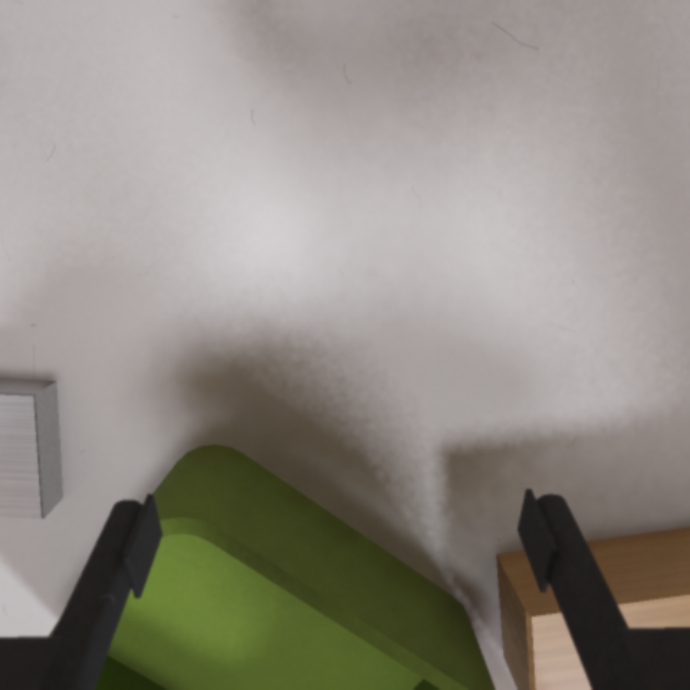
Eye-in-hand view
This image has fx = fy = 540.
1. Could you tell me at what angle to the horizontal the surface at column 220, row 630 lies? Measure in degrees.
0
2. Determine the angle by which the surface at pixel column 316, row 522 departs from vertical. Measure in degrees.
0
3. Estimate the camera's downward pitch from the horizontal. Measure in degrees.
76
